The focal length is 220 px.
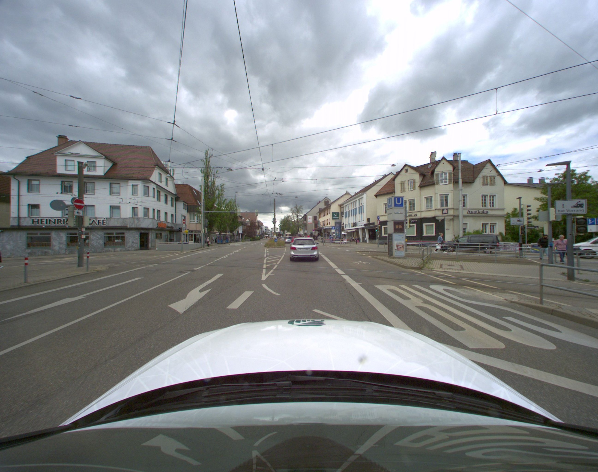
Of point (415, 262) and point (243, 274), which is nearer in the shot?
point (243, 274)

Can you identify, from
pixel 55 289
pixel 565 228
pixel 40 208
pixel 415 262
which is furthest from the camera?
pixel 565 228

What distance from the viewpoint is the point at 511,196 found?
1543 inches

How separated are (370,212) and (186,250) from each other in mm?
33627

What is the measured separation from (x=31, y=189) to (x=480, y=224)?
58312mm

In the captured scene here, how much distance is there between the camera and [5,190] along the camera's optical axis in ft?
108

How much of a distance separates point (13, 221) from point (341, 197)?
2300 inches

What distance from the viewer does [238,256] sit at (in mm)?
18088

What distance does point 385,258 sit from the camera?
1406 cm

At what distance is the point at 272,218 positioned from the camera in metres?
37.6

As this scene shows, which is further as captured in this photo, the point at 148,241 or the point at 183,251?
the point at 148,241

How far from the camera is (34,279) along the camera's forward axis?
895 cm

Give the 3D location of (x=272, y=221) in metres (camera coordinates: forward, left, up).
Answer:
(37.77, 5.23, 2.13)

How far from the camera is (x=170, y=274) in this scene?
1006 cm

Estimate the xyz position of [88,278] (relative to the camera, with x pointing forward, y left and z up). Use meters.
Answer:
(9.66, 9.26, -1.86)

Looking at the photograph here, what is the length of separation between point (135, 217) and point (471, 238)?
131ft

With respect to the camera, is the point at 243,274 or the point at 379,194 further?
the point at 379,194

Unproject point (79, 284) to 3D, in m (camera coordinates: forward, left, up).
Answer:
(8.10, 8.12, -1.80)

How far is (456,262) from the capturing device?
12.4 metres

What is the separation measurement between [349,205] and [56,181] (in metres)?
50.2

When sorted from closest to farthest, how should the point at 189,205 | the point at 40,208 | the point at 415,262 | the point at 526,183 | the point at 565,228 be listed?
the point at 415,262 < the point at 40,208 < the point at 565,228 < the point at 526,183 < the point at 189,205

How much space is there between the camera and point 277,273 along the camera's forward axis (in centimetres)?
975

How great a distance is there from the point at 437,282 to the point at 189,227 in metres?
51.7
